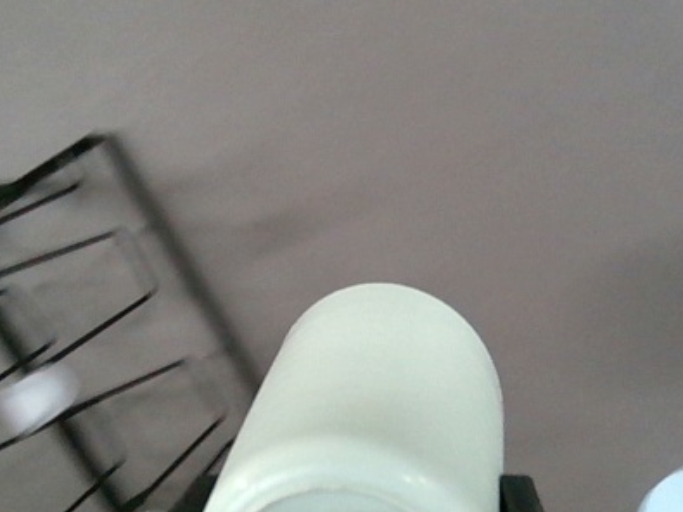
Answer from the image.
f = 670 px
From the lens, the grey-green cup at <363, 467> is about 11.5 cm away.
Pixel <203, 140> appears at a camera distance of 39.7 cm.
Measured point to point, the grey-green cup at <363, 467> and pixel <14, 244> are 37.5 cm apart.
